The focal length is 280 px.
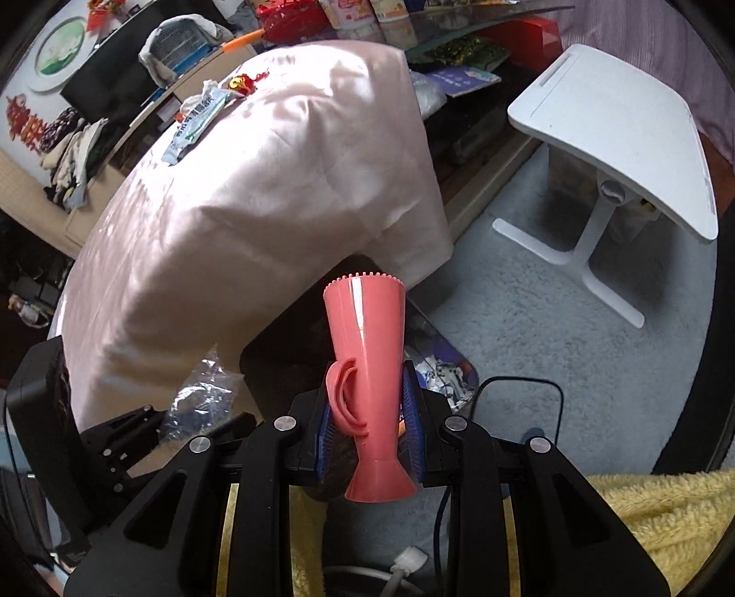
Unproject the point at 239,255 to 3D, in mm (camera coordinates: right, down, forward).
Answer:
(-104, -38, 212)

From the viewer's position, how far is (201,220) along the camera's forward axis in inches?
6.91

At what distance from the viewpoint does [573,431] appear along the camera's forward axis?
0.330m

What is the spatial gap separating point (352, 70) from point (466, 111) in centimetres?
27.0

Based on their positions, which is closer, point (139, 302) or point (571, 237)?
point (139, 302)

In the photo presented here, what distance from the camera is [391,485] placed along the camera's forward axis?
88mm

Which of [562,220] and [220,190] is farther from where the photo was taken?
[562,220]

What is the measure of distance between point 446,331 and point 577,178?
16.00 inches

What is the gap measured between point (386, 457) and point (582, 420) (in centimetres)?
43.8

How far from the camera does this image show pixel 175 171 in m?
0.237

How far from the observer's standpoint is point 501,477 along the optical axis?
0.061 m

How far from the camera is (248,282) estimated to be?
0.776ft

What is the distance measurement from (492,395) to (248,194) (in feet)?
1.411

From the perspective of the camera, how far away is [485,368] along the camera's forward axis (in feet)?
1.395

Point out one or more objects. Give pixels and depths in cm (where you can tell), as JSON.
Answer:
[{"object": "pink-covered table", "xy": [257, 193], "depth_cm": 19.1}, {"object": "bag", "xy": [202, 395]}, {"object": "white side table", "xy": [634, 138]}, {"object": "bin", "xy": [285, 368]}, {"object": "pink plastic cup", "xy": [368, 368], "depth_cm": 10.5}]

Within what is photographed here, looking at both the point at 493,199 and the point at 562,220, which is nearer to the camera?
the point at 562,220

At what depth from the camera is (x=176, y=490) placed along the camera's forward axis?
48mm

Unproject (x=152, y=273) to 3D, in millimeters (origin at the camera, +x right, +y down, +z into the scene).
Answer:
(-164, -22, 170)
